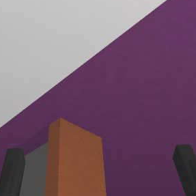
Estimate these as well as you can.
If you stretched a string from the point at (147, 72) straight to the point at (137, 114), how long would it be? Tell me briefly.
Estimated: 45.9 centimetres.
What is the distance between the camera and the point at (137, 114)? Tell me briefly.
211.4 centimetres or so.
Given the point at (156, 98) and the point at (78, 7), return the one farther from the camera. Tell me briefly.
The more distant is the point at (156, 98).
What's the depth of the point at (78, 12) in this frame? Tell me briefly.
Roughly 34.9 centimetres.
